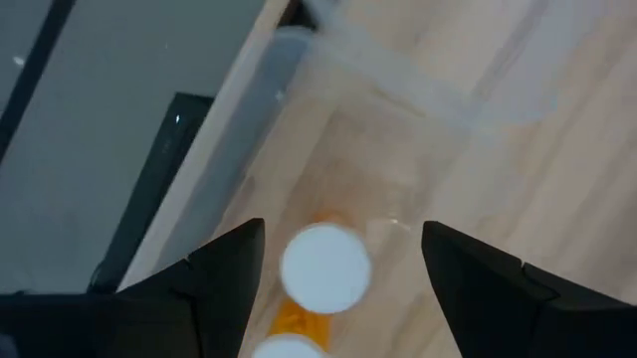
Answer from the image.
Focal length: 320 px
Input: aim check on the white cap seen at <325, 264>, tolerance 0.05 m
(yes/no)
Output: yes
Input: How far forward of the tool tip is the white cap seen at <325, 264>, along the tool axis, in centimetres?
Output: 3.2 cm
